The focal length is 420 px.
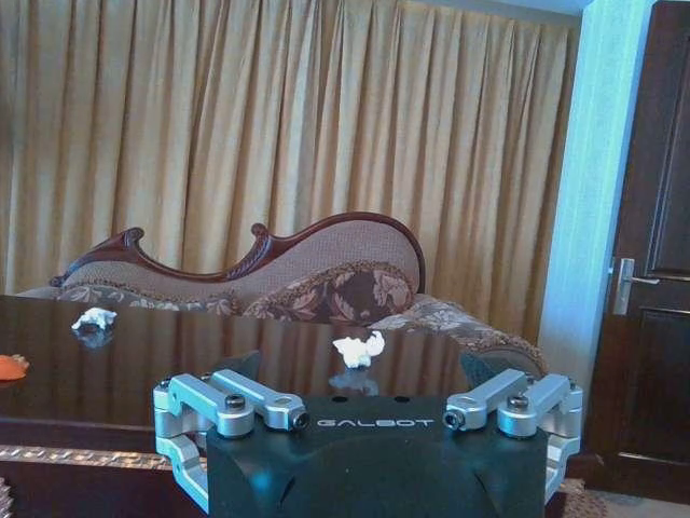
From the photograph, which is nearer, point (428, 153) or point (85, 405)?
point (85, 405)

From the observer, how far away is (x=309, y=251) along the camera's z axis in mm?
1963

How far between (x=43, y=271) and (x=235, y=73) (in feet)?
5.21

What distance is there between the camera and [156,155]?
2411 millimetres

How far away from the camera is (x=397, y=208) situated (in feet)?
8.46

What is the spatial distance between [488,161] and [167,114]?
192.8cm

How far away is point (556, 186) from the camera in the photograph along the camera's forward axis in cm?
264.3

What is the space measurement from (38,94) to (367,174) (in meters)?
1.89

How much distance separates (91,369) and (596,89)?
2.34m

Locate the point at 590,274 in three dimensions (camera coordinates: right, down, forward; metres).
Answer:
(1.138, 0.060, 1.909)

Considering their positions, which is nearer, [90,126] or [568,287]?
[568,287]

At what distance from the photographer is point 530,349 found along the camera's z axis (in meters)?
1.22

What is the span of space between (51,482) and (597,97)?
7.848 feet

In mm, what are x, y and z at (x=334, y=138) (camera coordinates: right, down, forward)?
(-34, -730, 2505)

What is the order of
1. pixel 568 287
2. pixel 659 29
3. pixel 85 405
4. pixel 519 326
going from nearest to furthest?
pixel 85 405
pixel 659 29
pixel 568 287
pixel 519 326

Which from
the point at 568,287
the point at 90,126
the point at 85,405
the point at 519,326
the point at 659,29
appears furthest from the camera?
the point at 519,326

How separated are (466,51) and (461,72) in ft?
0.43

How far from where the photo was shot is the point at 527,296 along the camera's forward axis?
269.3 cm

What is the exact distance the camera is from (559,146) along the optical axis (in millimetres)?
2617

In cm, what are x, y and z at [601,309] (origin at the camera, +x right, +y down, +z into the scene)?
(112.4, 20.5, 180.7)

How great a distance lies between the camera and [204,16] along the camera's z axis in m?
2.36

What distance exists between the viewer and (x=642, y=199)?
5.591ft

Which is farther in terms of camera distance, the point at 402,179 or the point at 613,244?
the point at 402,179
